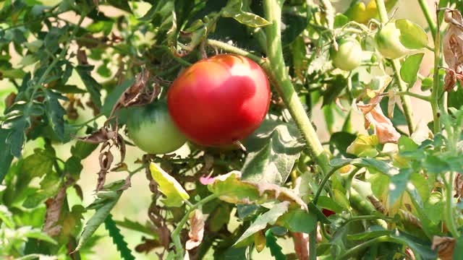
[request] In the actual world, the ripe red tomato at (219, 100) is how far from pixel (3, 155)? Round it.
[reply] Roughly 20 centimeters.
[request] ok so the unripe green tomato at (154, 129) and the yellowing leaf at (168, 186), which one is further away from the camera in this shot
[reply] My answer is the unripe green tomato.
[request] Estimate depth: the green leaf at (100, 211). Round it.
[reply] 93 centimeters.
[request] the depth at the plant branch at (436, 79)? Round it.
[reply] That's 87 centimeters.
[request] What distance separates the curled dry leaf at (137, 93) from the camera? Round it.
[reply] Approximately 96 centimeters.
